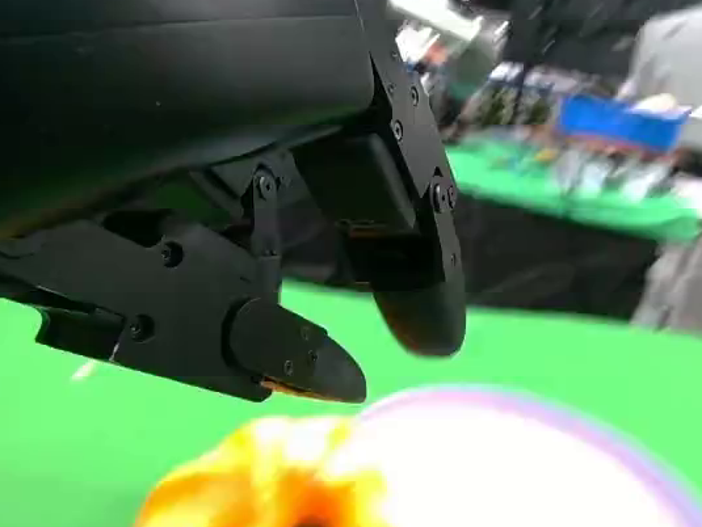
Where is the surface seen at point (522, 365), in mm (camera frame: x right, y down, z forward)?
(148, 88, 437)

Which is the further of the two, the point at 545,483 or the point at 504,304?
the point at 504,304

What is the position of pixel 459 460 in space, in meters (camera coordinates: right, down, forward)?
(0.065, 0.118, 0.305)

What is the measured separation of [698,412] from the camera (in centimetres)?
39.0

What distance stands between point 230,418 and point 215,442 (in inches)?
0.94

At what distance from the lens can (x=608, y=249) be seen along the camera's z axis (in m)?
0.943

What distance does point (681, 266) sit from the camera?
3.107 ft

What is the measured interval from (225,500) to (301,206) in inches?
30.79

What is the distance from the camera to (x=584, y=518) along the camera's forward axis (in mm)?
269

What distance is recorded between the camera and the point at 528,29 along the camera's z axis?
7.407ft

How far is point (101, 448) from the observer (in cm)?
28.8

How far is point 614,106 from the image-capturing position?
96.6 centimetres

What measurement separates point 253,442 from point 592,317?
3.045 ft

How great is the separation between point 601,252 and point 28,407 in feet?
3.020

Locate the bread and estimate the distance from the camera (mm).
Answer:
[272, 506], 199 mm

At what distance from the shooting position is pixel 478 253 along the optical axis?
964mm

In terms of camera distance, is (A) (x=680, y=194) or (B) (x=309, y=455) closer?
(B) (x=309, y=455)

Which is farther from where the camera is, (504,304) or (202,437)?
(504,304)
